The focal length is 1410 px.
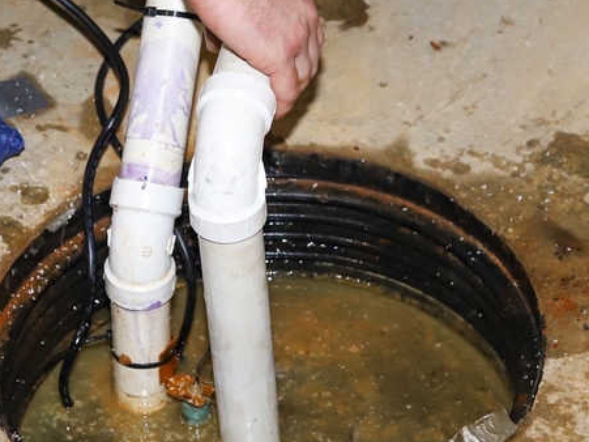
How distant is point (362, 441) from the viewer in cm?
173

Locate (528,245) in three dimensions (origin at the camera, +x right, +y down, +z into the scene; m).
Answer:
(0.27, 0.03, 1.67)

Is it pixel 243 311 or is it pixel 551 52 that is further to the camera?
pixel 551 52

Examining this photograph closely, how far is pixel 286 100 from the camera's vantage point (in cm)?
146

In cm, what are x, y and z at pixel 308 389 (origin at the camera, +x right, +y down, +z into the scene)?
(2, 21, 180)

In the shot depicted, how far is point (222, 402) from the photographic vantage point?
1576mm

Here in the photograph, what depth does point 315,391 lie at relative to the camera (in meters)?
1.80

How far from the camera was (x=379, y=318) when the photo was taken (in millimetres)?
1921

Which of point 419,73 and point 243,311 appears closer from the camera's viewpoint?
point 243,311

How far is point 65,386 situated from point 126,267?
0.27 meters

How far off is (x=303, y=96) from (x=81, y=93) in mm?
295

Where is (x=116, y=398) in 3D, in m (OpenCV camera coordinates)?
(-0.22, 0.22, 1.74)

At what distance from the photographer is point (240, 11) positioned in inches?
51.3

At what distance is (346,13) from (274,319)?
441 millimetres

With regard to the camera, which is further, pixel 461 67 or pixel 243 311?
pixel 461 67

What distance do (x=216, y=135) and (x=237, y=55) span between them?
88mm

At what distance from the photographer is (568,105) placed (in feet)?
6.04

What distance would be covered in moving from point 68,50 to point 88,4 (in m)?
0.10

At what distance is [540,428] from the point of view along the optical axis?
58.2 inches

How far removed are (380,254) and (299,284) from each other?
142 millimetres

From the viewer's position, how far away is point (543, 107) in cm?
184
